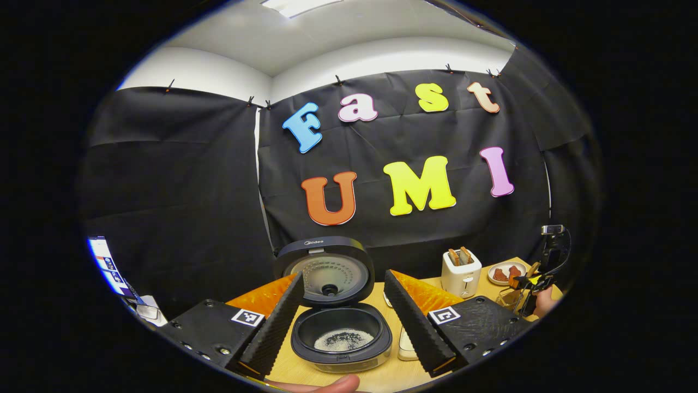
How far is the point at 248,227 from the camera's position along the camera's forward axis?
86.9 cm

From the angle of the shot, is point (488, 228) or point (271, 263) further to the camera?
point (271, 263)

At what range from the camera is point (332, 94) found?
0.915 m

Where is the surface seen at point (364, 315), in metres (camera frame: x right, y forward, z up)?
(0.039, 0.315, -0.309)

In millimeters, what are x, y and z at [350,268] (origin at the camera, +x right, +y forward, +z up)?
(6, 337, -170)

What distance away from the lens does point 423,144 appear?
2.530 feet

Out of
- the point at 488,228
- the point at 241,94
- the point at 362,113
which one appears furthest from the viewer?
the point at 241,94

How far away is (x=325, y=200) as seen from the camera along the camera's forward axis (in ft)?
2.968

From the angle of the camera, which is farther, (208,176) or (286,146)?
(286,146)

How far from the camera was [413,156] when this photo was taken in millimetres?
787

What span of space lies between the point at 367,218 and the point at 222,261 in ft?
2.634

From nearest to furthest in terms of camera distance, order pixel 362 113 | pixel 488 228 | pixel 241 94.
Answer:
1. pixel 488 228
2. pixel 362 113
3. pixel 241 94

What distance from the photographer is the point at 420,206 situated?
76.3 centimetres

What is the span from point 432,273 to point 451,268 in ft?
1.175

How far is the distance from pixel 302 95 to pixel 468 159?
1.092 m

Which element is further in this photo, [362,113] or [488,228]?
[362,113]

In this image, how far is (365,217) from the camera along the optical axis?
2.767ft

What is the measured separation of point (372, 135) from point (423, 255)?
73.2 cm

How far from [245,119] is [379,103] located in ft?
2.804

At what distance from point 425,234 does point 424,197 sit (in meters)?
0.198

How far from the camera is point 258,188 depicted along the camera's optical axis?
3.285 feet

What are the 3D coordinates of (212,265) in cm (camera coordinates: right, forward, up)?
(-67.4, 61.1, -38.4)

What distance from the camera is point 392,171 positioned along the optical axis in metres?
0.813
